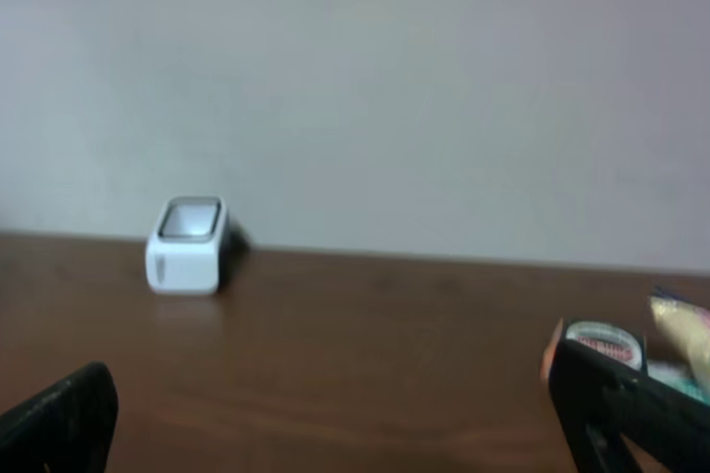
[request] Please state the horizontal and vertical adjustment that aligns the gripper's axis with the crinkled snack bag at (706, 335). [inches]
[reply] 11.7in to the right, 5.3in down
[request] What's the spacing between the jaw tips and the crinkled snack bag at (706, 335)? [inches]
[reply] About 15.0in
